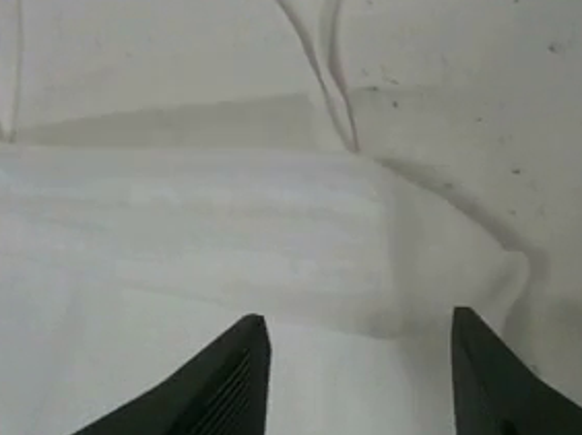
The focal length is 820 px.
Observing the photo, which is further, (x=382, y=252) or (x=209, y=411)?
(x=382, y=252)

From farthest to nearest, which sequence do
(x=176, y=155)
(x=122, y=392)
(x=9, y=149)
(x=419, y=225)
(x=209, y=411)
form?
(x=9, y=149) → (x=122, y=392) → (x=176, y=155) → (x=419, y=225) → (x=209, y=411)

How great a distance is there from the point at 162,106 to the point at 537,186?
0.140 m

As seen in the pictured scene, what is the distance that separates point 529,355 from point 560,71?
64 millimetres

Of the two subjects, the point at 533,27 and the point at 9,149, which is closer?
the point at 533,27

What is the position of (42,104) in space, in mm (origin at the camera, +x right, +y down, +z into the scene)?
(-96, -44, 329)

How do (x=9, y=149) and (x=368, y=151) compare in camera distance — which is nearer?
(x=368, y=151)

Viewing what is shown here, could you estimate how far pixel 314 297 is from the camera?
0.231 metres

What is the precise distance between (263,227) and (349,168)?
1.62 inches

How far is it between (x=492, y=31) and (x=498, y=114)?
0.018 meters

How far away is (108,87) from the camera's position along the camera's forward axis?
0.292 metres

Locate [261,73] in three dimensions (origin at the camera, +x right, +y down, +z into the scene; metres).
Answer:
(-0.008, -0.041, 0.231)

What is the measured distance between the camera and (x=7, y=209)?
37.0cm

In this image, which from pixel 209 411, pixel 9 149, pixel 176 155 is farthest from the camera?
pixel 9 149

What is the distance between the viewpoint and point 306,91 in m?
0.219

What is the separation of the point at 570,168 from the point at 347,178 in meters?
0.065

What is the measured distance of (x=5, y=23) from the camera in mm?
341

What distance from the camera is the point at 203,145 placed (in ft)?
0.842

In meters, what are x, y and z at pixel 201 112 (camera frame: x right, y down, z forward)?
(-0.027, -0.032, 0.255)

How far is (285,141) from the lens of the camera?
229 millimetres

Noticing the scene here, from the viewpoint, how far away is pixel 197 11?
0.814ft

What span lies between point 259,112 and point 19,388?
0.227 m

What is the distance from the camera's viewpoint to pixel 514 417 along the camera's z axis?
91 millimetres
